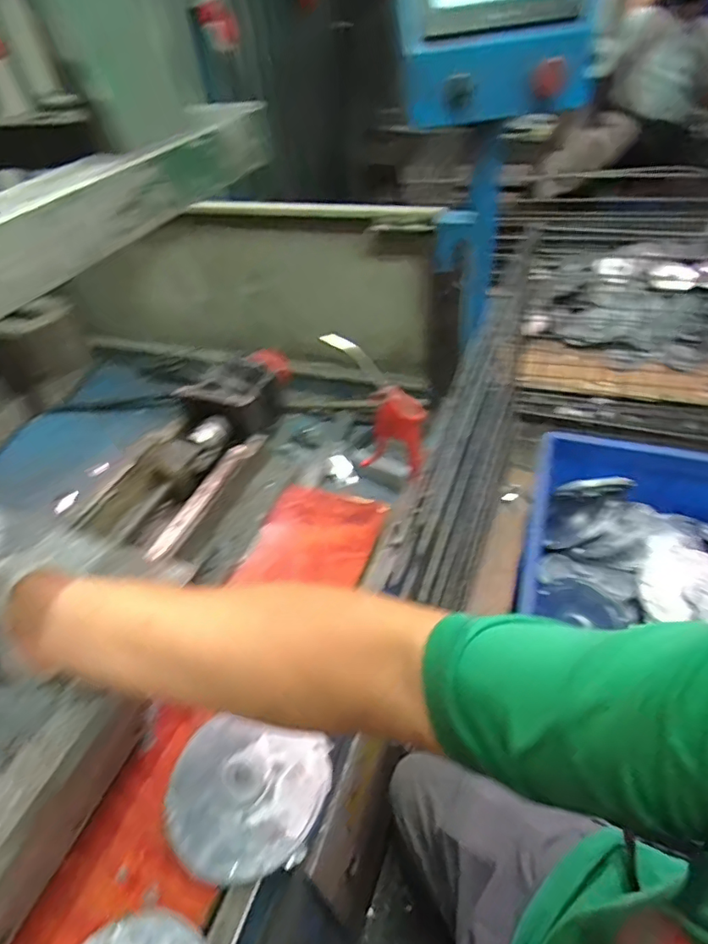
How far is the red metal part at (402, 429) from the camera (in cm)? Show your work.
Opposite edges: (387, 386), (372, 464)
True size ≈ 10.0 cm
Size in pixels = sqrt((387 - 372)^2 + (464 - 386)^2) = 79 px
Focal length ≈ 530 px
Distance from the camera = focal length * true size / size in pixels = 530 * 10.0 / 79 = 67.1 cm
